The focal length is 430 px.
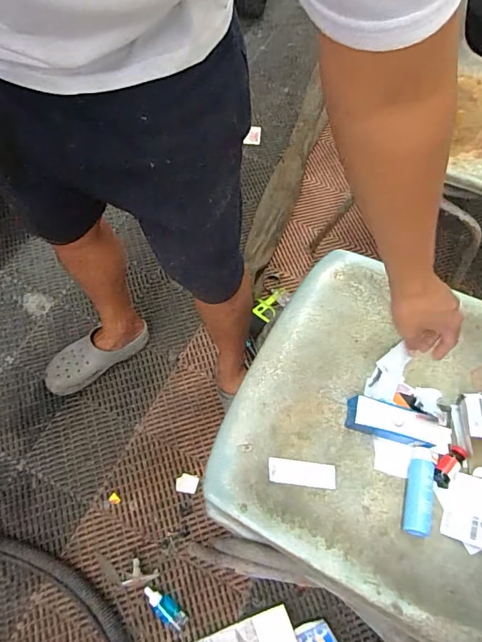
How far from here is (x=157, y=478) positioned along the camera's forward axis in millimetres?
1024

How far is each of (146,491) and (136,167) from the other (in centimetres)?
77.5

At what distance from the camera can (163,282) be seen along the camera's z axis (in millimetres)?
1261

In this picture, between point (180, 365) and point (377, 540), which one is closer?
point (377, 540)

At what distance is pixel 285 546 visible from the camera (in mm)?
500

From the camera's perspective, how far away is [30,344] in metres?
1.168

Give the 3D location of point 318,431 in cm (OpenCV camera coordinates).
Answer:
(10.6, 15.3, 59.0)

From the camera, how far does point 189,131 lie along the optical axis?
483 millimetres

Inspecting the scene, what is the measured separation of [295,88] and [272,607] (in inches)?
67.16

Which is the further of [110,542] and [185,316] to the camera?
[185,316]

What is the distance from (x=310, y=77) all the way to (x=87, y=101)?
1.491m

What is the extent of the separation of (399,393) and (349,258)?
0.762 ft

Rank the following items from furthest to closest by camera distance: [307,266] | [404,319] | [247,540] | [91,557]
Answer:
[307,266] → [91,557] → [247,540] → [404,319]

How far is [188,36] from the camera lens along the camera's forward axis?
40.9 cm

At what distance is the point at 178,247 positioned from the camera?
60.7 cm

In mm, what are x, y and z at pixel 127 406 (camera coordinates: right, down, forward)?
(-291, 220, 1098)

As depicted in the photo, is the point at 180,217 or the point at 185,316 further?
the point at 185,316

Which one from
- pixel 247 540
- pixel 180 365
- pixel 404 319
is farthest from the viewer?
pixel 180 365

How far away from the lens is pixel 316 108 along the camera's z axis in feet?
5.440

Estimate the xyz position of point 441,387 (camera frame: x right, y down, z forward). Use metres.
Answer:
(0.302, 0.101, 0.642)

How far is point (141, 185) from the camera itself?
1.765 ft

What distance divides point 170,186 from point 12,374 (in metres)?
0.852

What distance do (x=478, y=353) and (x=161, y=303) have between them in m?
0.832
